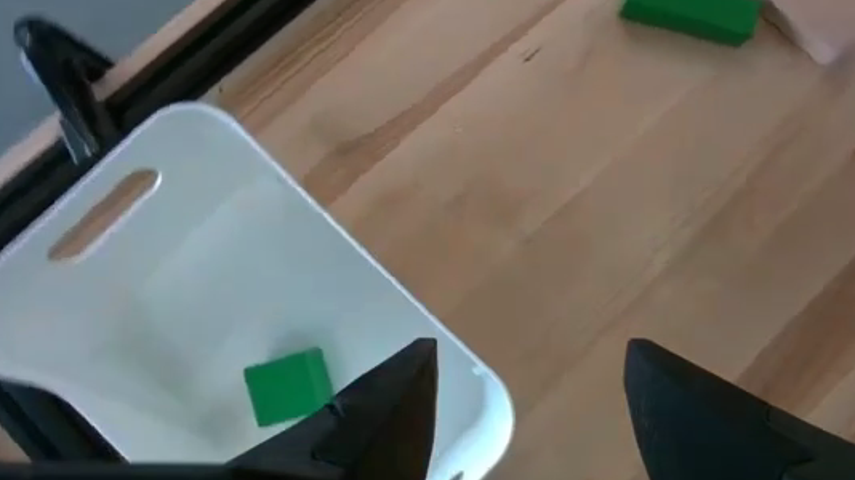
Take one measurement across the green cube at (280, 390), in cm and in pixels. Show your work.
Real size ≈ 3.8 cm
Opposite edges: (251, 399), (329, 376)
Apparent size = √((329 − 251)² + (399 − 376)²) = 81 px
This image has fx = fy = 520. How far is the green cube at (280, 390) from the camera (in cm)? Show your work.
Depth = focal length × real size / apparent size = 520 × 3.8 / 81 = 24.4 cm
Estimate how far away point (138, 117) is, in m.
0.275
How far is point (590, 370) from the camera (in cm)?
28.7
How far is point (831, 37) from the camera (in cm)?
29.8
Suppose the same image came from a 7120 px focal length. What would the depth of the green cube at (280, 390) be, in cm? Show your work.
Depth = focal length × real size / apparent size = 7120 × 3.8 / 81 = 334.0 cm
